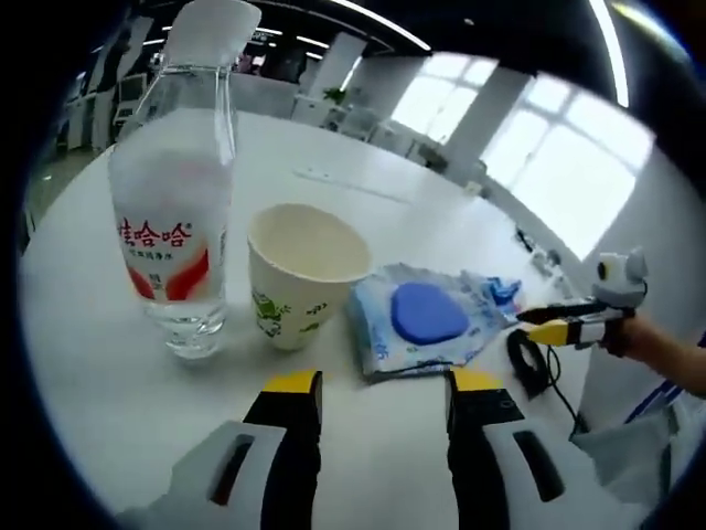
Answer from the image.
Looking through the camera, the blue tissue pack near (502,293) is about 329 millimetres away.
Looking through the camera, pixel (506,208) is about 2218 millimetres away.
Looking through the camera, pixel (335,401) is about 139 millimetres away.
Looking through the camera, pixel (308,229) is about 147 millimetres away.
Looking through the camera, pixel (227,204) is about 73 millimetres away.
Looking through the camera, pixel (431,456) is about 130 millimetres away.
